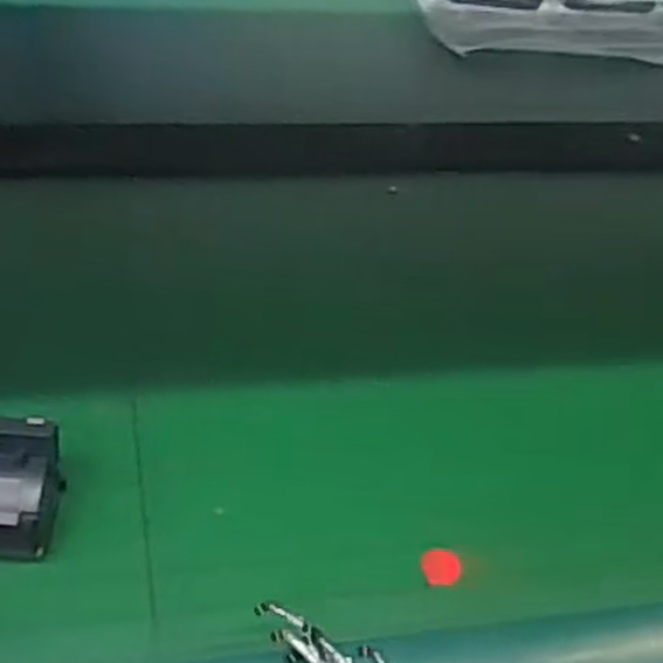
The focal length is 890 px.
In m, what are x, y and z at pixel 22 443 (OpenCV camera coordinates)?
(-0.117, 0.043, 0.330)

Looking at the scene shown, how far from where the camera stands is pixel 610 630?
351 millimetres

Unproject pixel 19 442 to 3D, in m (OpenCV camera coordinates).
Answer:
(-0.118, 0.042, 0.330)

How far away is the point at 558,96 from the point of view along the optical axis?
0.791m

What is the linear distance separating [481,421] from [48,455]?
0.787ft

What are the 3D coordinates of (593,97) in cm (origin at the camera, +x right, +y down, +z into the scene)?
(22.4, -19.9, 78.9)

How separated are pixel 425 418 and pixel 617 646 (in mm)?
168

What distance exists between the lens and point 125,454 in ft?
1.252

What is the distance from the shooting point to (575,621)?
35.4 centimetres

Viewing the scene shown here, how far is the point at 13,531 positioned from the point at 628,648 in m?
0.240

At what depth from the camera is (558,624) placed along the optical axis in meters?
0.351

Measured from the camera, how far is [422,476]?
1.405 feet

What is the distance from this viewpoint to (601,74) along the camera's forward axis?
2.556 feet

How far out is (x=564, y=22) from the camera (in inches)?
27.65

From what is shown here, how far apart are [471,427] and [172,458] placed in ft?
0.552

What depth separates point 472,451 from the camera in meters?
0.451
